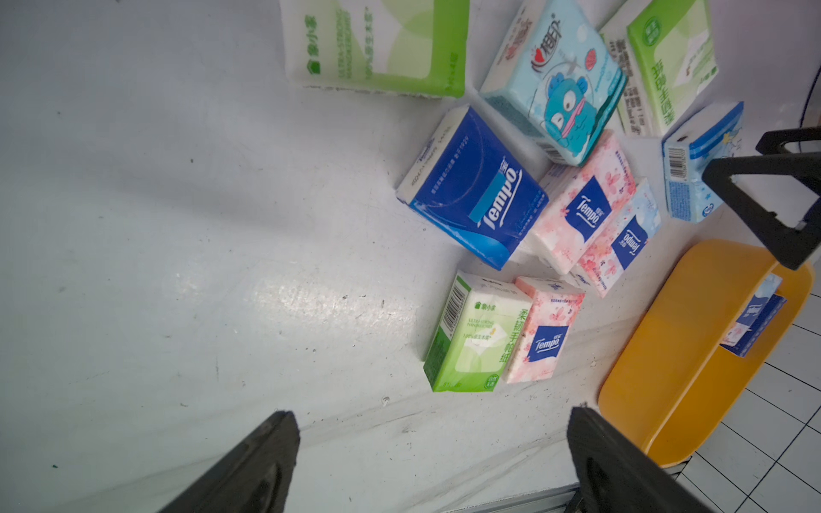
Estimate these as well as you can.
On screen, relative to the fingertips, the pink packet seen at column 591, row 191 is higher.
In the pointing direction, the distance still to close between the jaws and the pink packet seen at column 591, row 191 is 109 millimeters.
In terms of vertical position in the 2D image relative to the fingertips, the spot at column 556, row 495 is further down.
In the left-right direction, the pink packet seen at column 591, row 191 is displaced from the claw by 103 millimeters to the right.
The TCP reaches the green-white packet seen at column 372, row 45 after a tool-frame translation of 18 millimeters to the left, 105 millimeters up and 66 millimeters forward.
